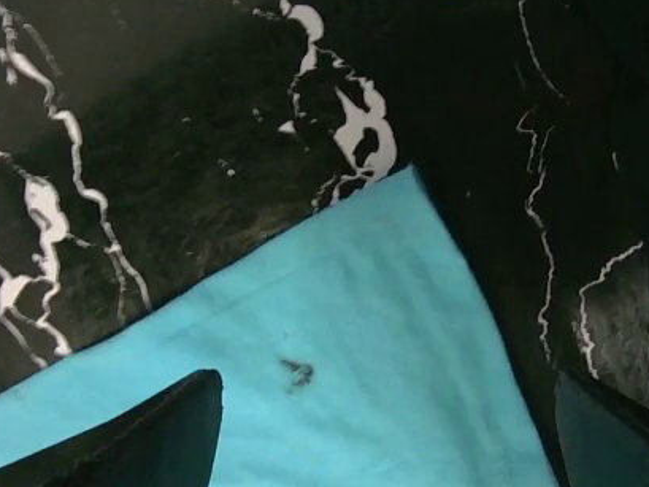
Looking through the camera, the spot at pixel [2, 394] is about 23.4 centimetres away.
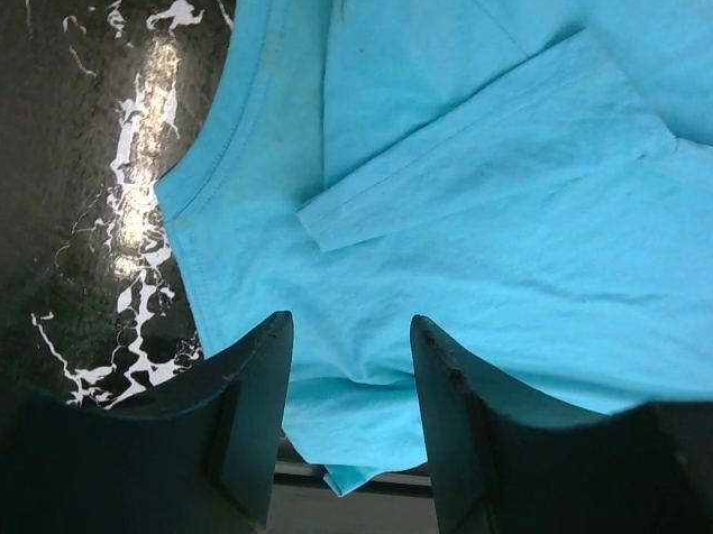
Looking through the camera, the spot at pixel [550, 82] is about 22.2 centimetres away.
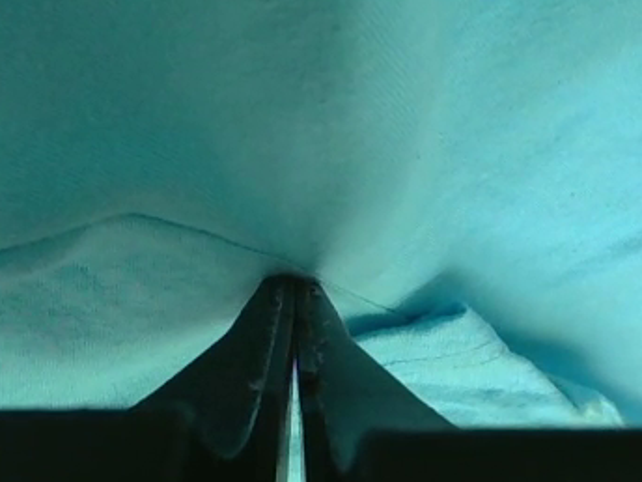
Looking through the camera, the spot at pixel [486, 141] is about 13.6 centimetres away.
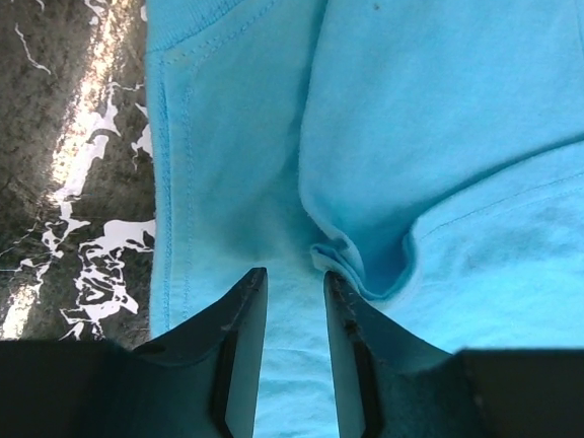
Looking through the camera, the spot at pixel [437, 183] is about 14.8 centimetres away.
